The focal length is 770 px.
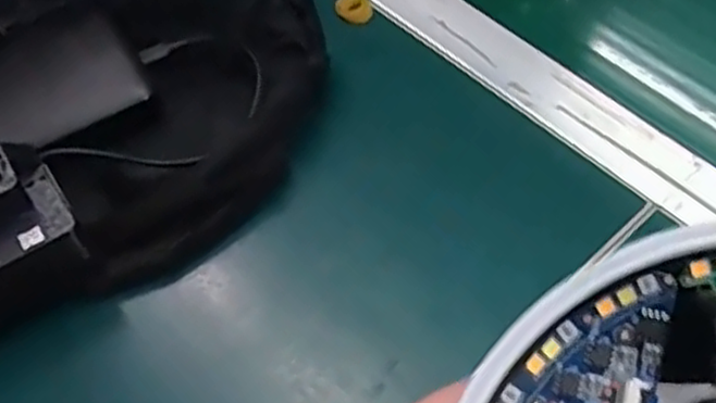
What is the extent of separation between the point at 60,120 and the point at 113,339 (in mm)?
121

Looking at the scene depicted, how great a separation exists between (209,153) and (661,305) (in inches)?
10.53

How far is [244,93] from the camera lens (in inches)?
15.67

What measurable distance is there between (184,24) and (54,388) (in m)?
0.201

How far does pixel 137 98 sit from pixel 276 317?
0.136 m

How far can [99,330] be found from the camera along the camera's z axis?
359 millimetres

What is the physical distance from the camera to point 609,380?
0.514ft

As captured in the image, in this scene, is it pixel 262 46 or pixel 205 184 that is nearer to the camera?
pixel 205 184

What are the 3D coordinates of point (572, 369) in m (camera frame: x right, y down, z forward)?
(0.044, 0.035, 0.158)

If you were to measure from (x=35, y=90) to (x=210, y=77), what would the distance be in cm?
9.4

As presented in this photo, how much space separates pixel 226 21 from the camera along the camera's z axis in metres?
0.423

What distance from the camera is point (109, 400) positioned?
0.350 meters

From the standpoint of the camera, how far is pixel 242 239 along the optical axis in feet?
1.237

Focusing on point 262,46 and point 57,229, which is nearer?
point 57,229

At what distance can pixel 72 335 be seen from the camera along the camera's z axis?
35.6 cm

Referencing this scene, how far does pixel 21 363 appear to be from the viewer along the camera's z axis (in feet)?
1.148

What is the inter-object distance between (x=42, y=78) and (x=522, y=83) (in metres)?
0.261

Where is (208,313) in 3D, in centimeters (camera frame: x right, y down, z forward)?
(-7.0, 5.2, 36.0)

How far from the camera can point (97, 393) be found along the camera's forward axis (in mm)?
350

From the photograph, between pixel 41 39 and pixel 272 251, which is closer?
pixel 272 251

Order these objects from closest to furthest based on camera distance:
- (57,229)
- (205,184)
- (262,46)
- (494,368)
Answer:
(494,368), (57,229), (205,184), (262,46)

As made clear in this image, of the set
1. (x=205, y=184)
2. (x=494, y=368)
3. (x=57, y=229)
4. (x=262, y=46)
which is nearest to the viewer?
(x=494, y=368)

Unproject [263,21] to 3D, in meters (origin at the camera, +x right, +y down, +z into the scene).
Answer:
(-0.051, -0.098, 0.420)
